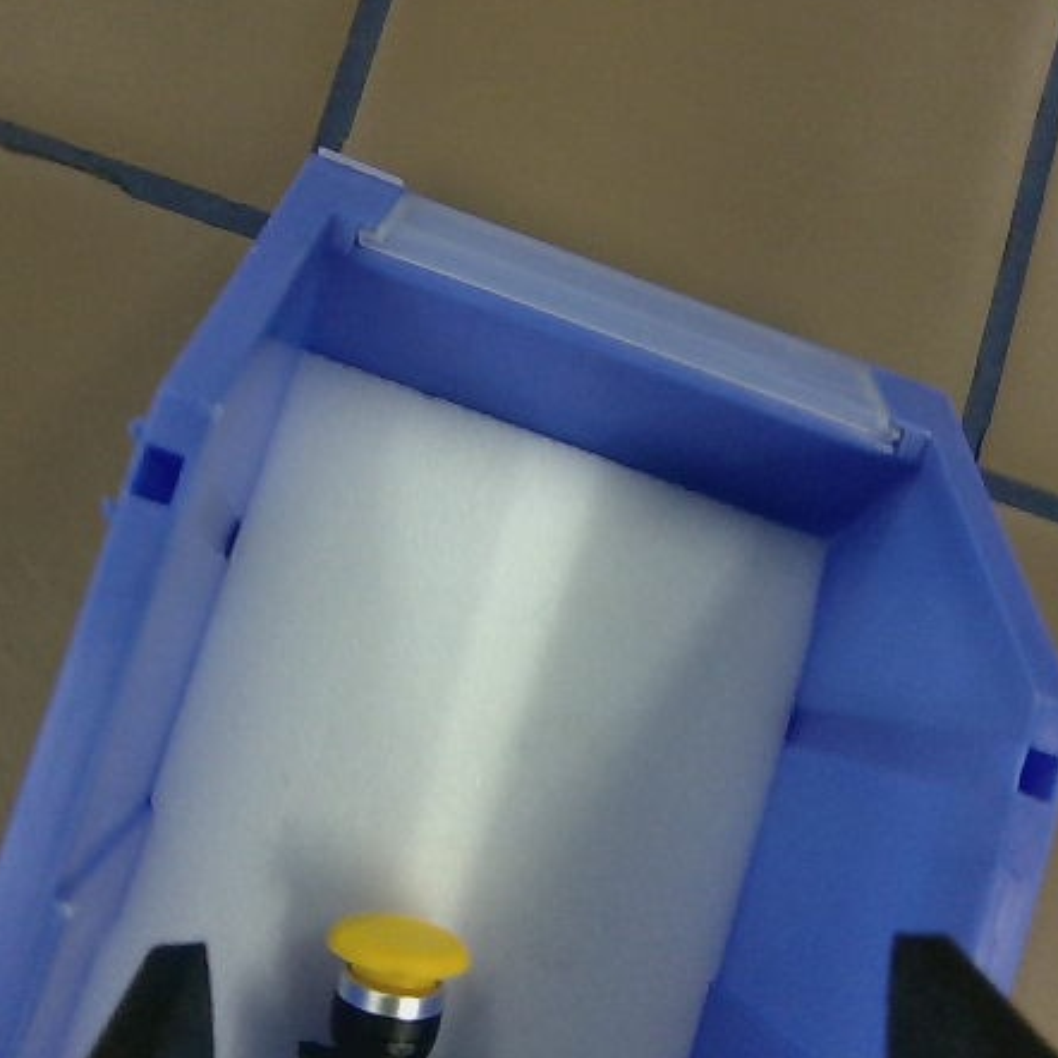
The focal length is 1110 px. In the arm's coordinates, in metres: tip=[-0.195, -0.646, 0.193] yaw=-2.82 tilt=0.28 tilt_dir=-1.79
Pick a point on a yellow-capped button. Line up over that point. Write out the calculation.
Yellow-capped button: at (400, 956)
Going straight down, the gripper lands at: (423, 837)
Error right in the picture ≈ -0.010 m
Error up in the picture ≈ -0.026 m
Picture right, in the arm's axes = (cos(yaw), sin(yaw)) = (cos(-2.82), sin(-2.82)) = (-0.949, -0.316)
Picture up, in the arm's axes = (-sin(yaw), cos(yaw)) = (0.316, -0.949)
Move = error right × picture right + error up × picture up = -0.010 × (-0.949, -0.316) + (-0.026) × (0.316, -0.949) = (0.001, 0.028) m
New position = tip + move = (-0.195, -0.646) + (0.001, 0.028) = (-0.194, -0.618) m
Distance to move = √(0.001² + 0.028²) = 0.028 m
Lined up already (within 0.02 m)? 0.028 ≥ 0.02, so no
